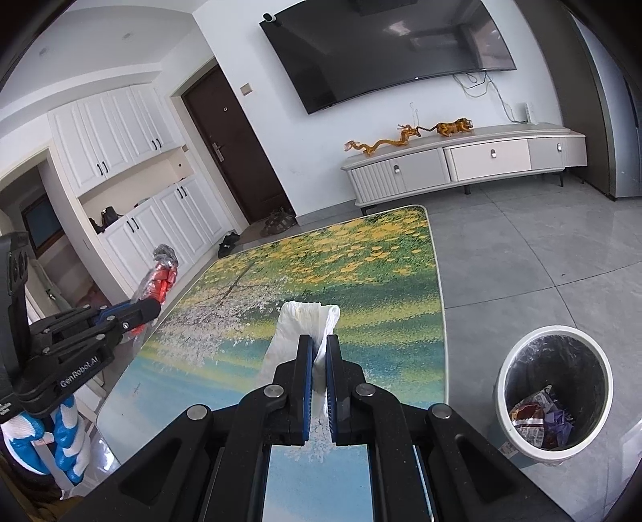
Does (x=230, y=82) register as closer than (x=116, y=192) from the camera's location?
Yes

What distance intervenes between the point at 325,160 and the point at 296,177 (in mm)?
279

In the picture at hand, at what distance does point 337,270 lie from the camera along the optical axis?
0.367 metres

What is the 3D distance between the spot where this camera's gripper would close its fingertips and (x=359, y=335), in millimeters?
126

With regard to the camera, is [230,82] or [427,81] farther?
[230,82]

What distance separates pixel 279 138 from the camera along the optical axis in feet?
5.361

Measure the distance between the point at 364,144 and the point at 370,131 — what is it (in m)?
0.128

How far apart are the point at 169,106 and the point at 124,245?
1.746 meters

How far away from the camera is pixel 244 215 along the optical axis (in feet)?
9.405

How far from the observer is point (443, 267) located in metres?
0.944

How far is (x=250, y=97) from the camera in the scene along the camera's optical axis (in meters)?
1.462

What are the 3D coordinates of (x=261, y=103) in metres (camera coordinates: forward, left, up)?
(1.477, 0.418, 1.327)

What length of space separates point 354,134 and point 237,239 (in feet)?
5.432

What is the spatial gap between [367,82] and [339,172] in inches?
27.74

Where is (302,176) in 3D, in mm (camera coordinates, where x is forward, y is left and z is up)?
(1785, 106, 799)

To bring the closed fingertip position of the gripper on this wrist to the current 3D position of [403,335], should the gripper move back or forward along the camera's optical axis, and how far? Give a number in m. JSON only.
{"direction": "forward", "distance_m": 0.091}

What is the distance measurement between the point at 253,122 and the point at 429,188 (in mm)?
1387

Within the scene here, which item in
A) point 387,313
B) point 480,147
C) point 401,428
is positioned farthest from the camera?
point 480,147

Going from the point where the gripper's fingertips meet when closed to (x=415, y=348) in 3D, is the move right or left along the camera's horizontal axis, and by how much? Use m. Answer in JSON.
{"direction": "right", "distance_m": 0.087}

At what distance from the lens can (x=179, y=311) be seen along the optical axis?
517mm

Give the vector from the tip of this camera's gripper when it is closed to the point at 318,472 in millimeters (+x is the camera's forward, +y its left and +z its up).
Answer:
(16, 0, -110)

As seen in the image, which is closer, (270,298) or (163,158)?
(270,298)

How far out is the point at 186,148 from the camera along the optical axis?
225.1cm

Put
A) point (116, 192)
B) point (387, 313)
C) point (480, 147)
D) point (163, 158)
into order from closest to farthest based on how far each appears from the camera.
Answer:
point (387, 313), point (480, 147), point (116, 192), point (163, 158)

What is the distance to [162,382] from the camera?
1.049ft

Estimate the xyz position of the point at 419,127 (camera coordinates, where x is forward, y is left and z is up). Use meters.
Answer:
(1.249, -0.656, 0.967)

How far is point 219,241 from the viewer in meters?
2.633
